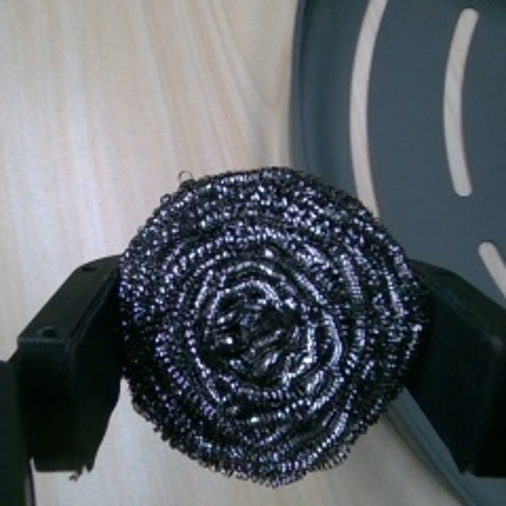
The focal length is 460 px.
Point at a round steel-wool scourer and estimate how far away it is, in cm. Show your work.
Position in the image: (273, 294)
Edge pixels: (170, 442), (353, 199)
Span in pixels = √((353 − 170)² + (442 − 199)²) = 304 px
True span ≈ 4.8 cm
Distance = focal length × true span ÷ span in pixels = 460 × 4.8 ÷ 304 = 7.3 cm
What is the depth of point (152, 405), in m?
0.074
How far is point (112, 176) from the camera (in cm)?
21.3
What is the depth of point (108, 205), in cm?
21.1
